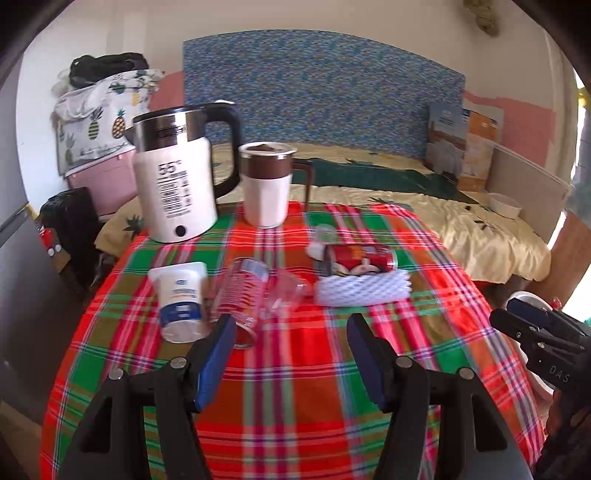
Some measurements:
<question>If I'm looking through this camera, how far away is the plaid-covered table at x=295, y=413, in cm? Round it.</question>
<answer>16 centimeters</answer>
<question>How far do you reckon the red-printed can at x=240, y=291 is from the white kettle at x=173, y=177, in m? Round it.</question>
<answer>0.22 meters</answer>
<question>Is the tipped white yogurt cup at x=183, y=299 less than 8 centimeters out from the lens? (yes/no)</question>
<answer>no</answer>
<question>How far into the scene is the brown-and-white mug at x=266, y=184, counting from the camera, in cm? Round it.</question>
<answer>33 centimeters</answer>
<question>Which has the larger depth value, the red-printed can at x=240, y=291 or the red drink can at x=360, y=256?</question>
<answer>the red drink can</answer>
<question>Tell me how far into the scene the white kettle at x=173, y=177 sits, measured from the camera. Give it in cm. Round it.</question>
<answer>29 centimeters</answer>
